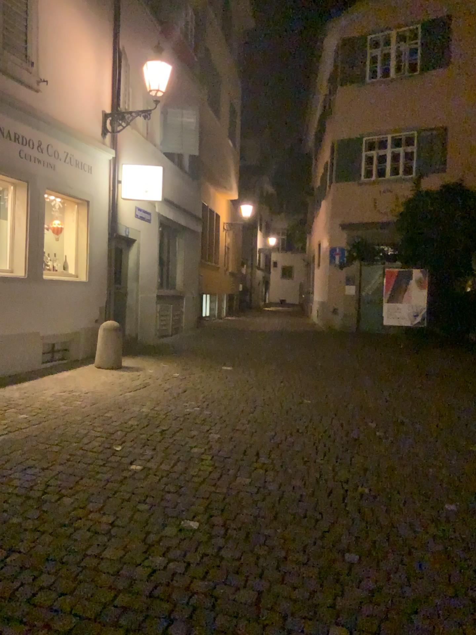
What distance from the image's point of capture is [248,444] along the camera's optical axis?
4.68 meters

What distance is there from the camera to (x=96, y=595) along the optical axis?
2.42 meters

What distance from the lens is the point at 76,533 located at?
2.94m

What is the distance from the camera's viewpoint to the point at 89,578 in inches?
100

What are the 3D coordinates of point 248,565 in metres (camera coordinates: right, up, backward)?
(0.06, -1.34, -2.74)

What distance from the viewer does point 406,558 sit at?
2.95 m

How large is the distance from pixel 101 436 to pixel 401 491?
250cm

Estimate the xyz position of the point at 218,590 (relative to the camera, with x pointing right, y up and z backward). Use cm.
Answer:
(-9, -135, -251)

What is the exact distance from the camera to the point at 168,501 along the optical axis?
3.44 m

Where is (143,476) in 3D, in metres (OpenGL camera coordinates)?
(-0.68, -1.21, -3.80)

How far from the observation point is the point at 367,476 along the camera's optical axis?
4.14 m

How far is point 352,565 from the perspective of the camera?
9.27ft

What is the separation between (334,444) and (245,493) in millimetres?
1487

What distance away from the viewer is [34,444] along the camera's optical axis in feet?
13.9
